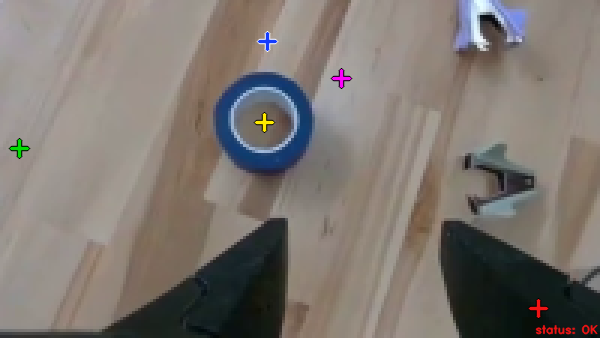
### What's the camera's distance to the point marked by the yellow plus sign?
~30.9 cm

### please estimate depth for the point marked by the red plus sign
~6.5 cm

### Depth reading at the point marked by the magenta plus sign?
~31.8 cm

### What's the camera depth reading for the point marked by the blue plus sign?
~32.1 cm

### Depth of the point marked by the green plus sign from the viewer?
~30.0 cm

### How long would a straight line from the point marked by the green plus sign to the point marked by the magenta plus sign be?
~21.4 cm

